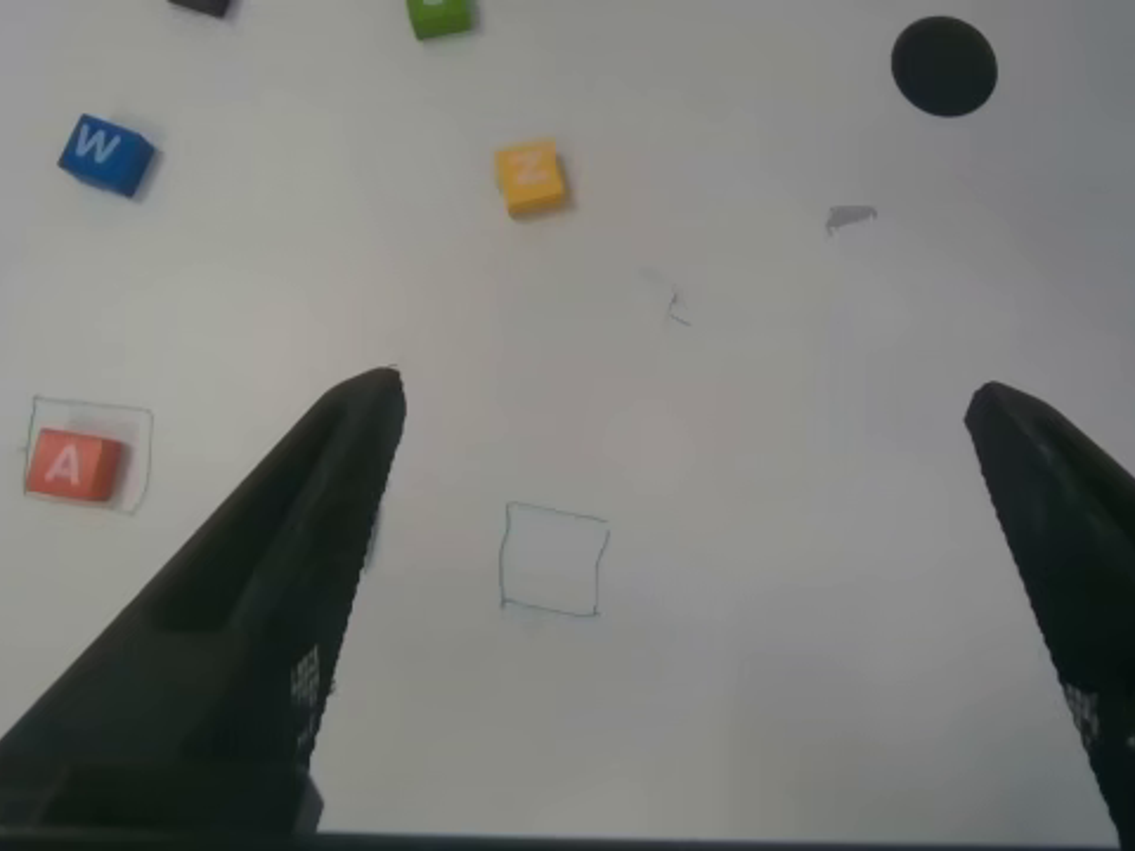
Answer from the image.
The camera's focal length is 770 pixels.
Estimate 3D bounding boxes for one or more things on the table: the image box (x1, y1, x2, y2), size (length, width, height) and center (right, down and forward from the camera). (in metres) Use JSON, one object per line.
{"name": "red letter block", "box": [26, 428, 123, 501], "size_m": [0.035, 0.029, 0.015], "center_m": [-0.228, 0.019, 0.374]}
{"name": "blue letter block", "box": [59, 116, 156, 196], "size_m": [0.034, 0.030, 0.017], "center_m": [-0.224, -0.130, 0.393]}
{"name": "yellow letter block", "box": [497, 139, 568, 217], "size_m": [0.033, 0.030, 0.017], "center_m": [-0.018, -0.121, 0.388]}

